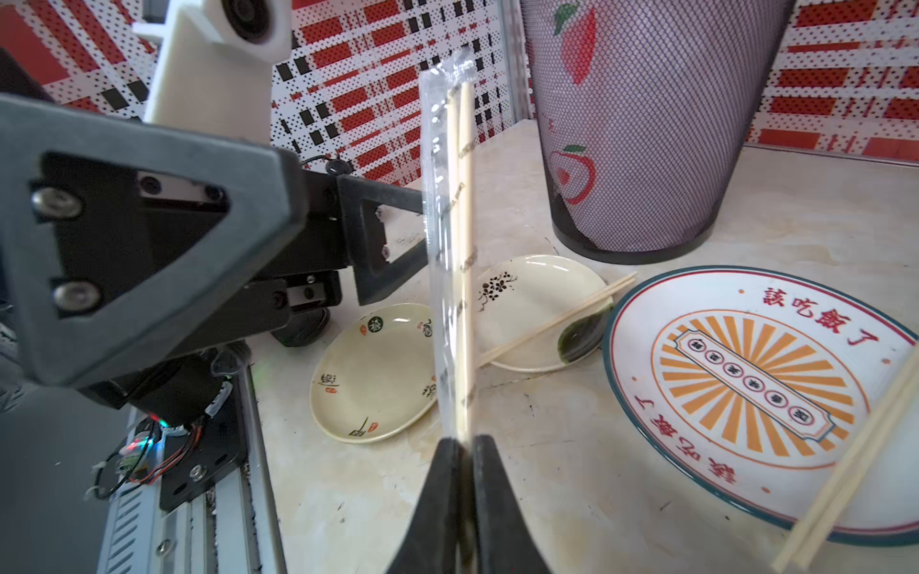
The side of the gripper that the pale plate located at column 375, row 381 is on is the left.
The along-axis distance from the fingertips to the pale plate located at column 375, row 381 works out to 7.4 inches.
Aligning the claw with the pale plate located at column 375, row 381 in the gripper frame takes 3.6 inches to the left and 5.6 inches down.
